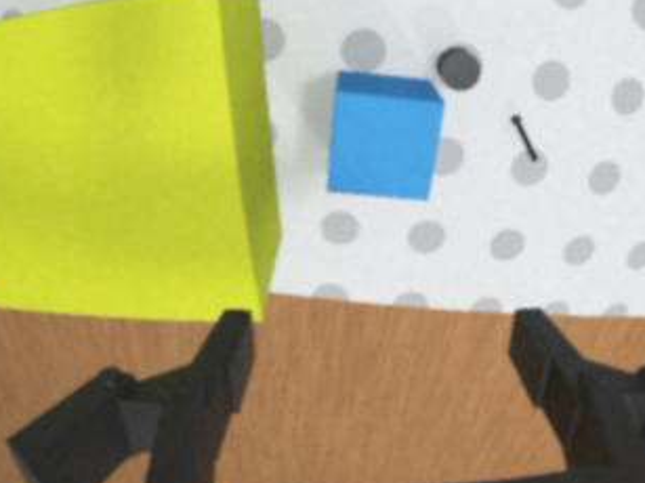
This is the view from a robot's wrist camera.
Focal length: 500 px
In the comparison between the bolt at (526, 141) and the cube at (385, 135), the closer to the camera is the cube.
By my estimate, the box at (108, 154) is 19.4 centimetres from the camera.
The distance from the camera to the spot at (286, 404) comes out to 137.8 centimetres.
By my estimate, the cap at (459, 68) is 23.3 centimetres from the camera.
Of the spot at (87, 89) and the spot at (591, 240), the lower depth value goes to the spot at (87, 89).
